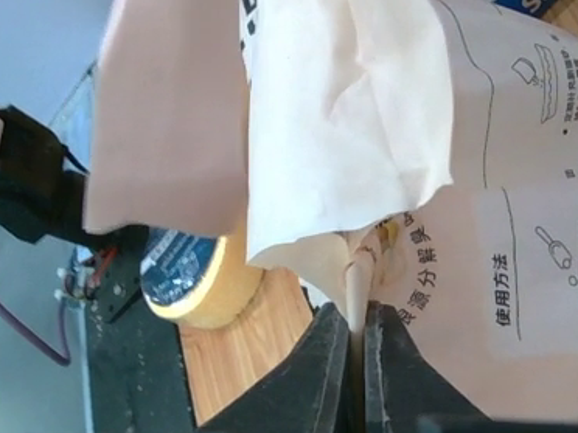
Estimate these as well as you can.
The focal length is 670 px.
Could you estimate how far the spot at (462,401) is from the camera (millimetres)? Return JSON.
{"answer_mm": 87}
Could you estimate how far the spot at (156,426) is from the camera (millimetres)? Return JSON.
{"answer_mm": 500}
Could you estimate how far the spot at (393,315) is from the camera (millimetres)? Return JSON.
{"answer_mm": 130}
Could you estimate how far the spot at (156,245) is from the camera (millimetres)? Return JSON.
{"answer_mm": 516}
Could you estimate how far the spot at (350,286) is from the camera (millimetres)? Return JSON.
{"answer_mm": 124}
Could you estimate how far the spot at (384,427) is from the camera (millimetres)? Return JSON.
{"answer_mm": 78}
